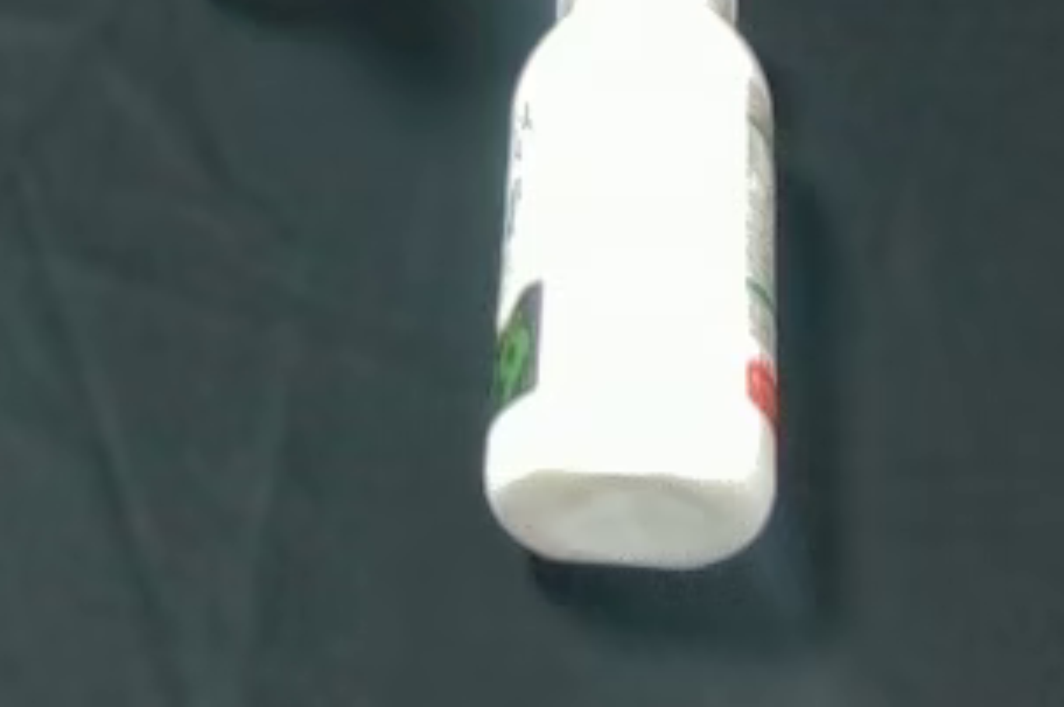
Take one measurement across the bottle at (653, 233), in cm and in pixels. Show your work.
Actual span: about 5.6 cm
Edges: (504, 222), (772, 243)
Span in the image = sqrt((772 - 504)^2 + (243 - 222)^2) = 269 px
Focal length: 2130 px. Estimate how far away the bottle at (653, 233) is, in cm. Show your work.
Depth = focal length * actual span / span in the image = 2130 * 5.6 / 269 = 44.3 cm
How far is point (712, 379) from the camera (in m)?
0.413
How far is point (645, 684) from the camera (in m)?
0.423
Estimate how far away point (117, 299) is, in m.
0.476
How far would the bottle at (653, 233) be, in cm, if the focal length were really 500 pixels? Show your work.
Depth = focal length * actual span / span in the image = 500 * 5.6 / 269 = 10.4 cm
